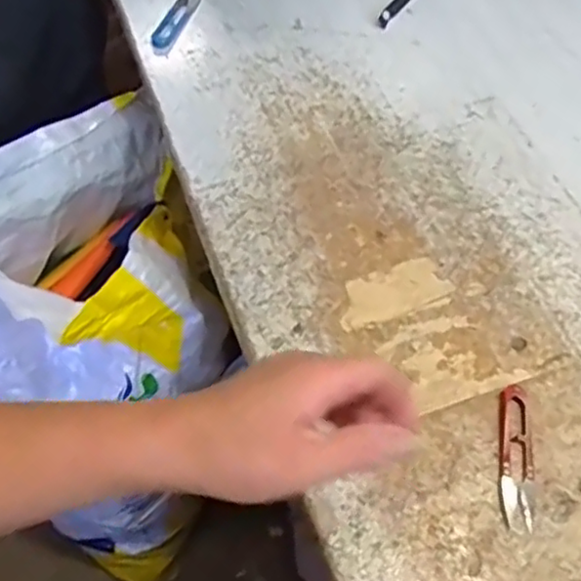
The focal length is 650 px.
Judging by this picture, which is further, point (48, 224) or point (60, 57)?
point (60, 57)

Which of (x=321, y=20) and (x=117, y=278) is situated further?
(x=321, y=20)

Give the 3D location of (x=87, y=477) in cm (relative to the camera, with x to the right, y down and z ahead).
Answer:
(-8.5, 7.8, 27.1)

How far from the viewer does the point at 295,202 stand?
25.83 inches

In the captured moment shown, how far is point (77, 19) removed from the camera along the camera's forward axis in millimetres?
984

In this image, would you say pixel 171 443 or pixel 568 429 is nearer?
pixel 171 443

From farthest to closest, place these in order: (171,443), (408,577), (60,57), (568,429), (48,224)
(60,57) > (48,224) > (568,429) > (408,577) > (171,443)

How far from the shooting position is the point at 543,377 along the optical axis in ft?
1.842

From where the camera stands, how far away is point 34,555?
126.3 centimetres

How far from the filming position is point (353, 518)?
485 mm

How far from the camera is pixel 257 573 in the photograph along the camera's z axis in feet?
4.010

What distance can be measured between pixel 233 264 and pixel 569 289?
318mm

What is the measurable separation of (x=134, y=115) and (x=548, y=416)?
2.064 ft

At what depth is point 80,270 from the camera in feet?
2.883

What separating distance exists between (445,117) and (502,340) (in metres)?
0.285

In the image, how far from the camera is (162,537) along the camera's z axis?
109.4 centimetres

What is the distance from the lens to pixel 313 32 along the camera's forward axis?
804 mm

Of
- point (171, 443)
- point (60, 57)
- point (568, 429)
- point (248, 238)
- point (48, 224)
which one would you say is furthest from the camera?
point (60, 57)

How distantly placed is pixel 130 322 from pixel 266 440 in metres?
0.444

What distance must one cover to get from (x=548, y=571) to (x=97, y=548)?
2.777 feet

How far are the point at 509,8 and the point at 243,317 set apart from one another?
22.52 inches

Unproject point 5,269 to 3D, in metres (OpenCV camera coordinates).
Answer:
(-0.341, -0.025, 0.790)

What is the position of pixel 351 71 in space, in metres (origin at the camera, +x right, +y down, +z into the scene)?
(0.070, -0.252, 0.766)
